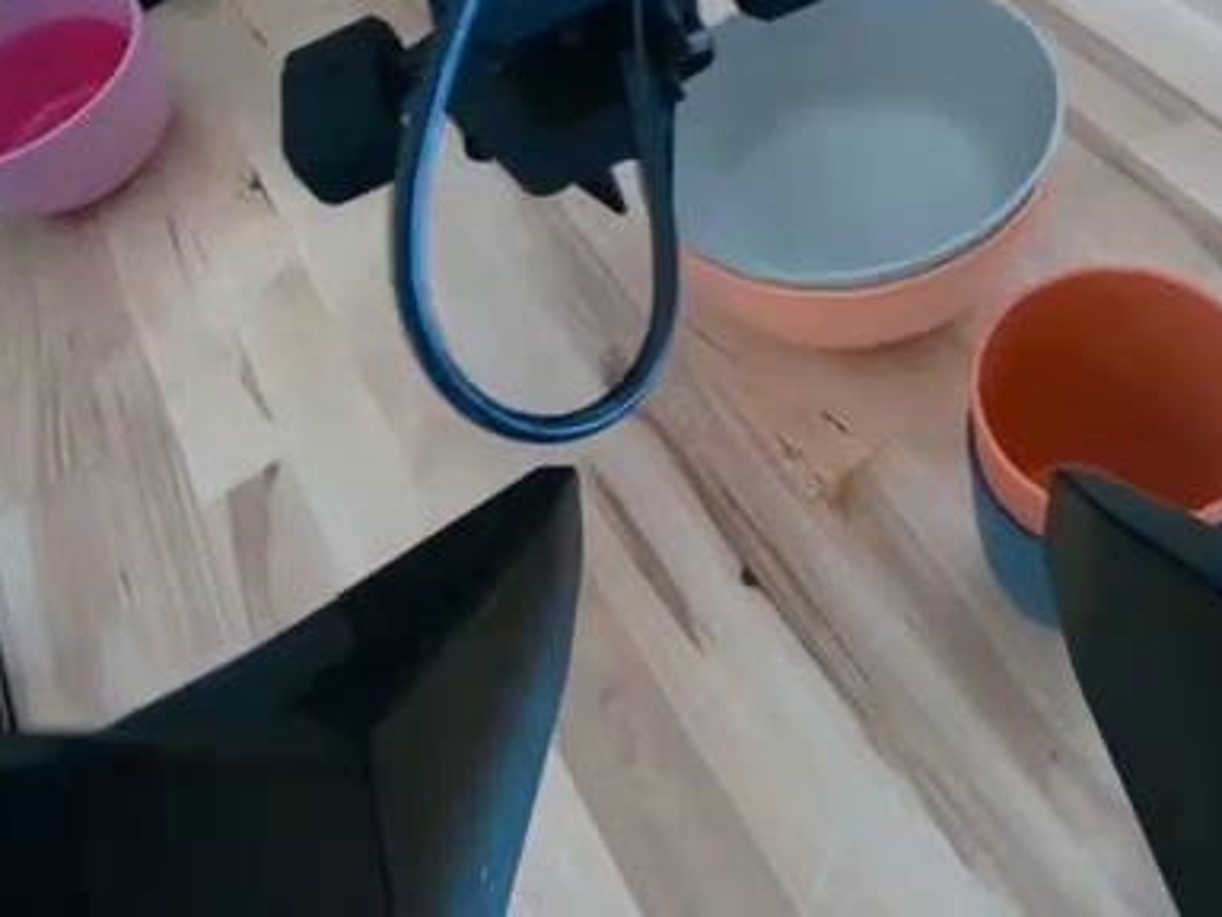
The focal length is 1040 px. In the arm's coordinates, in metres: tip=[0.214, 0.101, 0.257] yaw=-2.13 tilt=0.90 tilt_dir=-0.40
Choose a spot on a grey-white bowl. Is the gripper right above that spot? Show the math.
Grey-white bowl: at (854, 138)
Going straight down, the gripper lands at: (916, 815)
Gap right in the image: about -0.003 m
Gap up in the image: about 0.285 m
Image right, in the arm's axes = (cos(yaw), sin(yaw)) = (cos(-2.13), sin(-2.13)) = (-0.531, -0.848)
Image up, in the arm's axes = (-sin(yaw), cos(yaw)) = (0.848, -0.531)
Move = gap right * image right + gap up * image up = -0.003 * (-0.531, -0.848) + 0.285 * (0.848, -0.531) = (0.243, -0.149) m
Goal = tip + move = (0.214, 0.101) + (0.243, -0.149) = (0.457, -0.048) m
Distance to move = sqrt(0.243^2 + (-0.149)^2) = 0.285 m
Lined up (within 0.02 m)? 0.285 >= 0.02, so no
